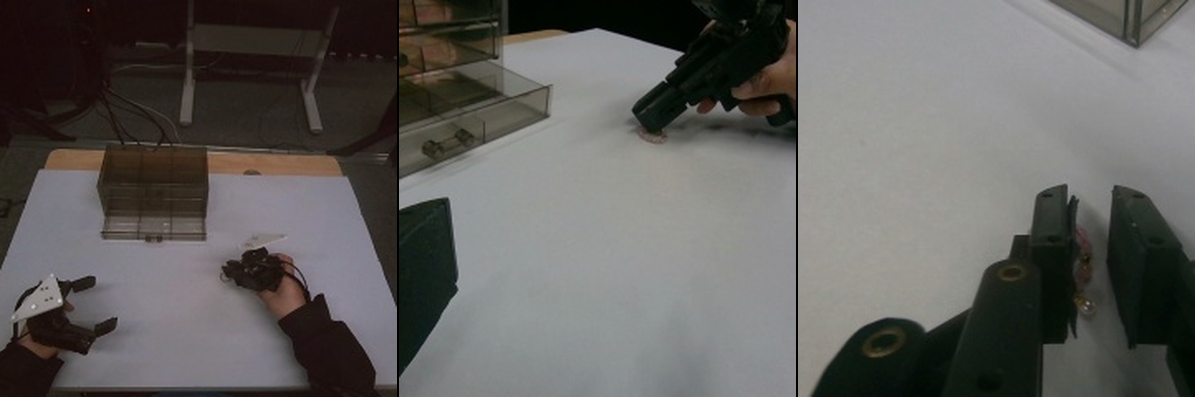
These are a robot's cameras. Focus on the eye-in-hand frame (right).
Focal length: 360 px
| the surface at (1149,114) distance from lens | 12.7cm |
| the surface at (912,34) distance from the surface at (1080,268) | 13.7cm |
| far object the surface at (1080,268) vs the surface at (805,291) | the surface at (805,291) |
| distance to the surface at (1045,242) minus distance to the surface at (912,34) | -10.1cm |
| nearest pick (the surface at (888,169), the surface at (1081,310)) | the surface at (1081,310) |
